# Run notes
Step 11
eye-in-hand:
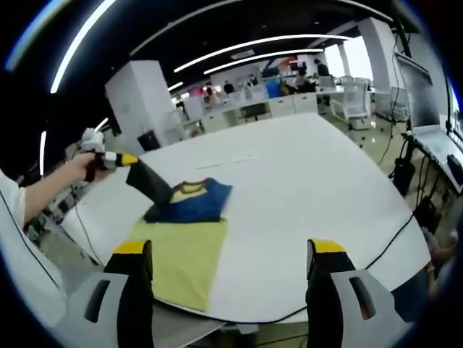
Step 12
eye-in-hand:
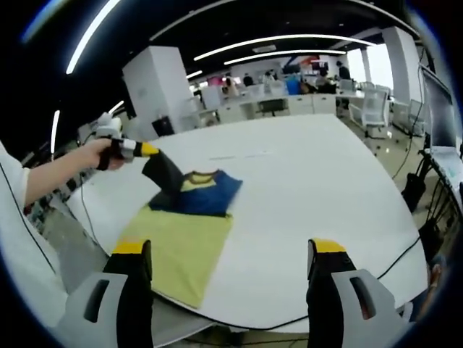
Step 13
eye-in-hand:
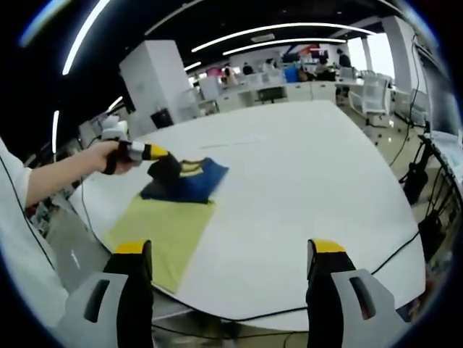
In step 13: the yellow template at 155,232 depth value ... 355 mm
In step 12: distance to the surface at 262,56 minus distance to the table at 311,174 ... 5569 mm
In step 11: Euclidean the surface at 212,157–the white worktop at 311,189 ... 530 mm
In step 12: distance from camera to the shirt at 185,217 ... 420 mm
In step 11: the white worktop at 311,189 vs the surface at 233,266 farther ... the white worktop at 311,189
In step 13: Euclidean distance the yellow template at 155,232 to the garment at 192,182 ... 198 mm
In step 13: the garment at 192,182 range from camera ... 486 mm
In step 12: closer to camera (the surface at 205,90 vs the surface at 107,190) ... the surface at 107,190
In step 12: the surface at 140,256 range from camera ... 79 mm
